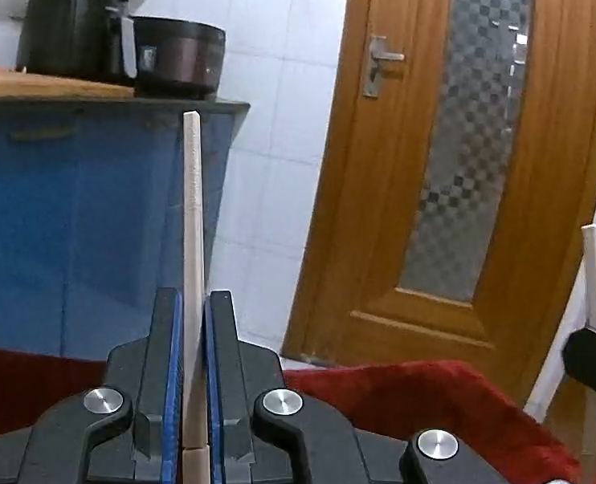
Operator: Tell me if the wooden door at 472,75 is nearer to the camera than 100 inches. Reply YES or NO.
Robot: YES.
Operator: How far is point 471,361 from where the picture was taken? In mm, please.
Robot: I'd estimate 1516 millimeters.
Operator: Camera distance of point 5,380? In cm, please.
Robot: I'd estimate 33.0 centimeters.
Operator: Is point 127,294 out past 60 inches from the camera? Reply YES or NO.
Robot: NO.
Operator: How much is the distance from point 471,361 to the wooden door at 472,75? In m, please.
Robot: Somewhere around 0.874 meters.
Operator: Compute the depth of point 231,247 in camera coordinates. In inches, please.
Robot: Depth: 62.9 inches.
